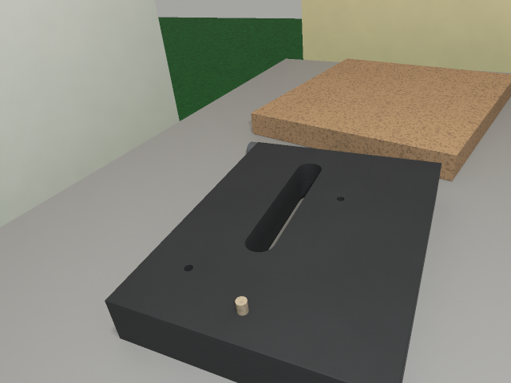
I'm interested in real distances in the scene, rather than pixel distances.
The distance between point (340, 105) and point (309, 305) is 10.7 in.
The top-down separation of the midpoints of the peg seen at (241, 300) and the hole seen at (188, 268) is 1.8 in.
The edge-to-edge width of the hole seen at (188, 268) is 0.2 in.
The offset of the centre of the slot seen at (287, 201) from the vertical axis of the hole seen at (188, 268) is 3.2 in.
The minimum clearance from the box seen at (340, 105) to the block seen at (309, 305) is 1.1 in.
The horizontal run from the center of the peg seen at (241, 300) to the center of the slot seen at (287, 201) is 3.7 in.
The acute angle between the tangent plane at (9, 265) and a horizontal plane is 0°.
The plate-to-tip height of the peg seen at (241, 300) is 0.3 in.
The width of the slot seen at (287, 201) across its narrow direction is 0.7 in.
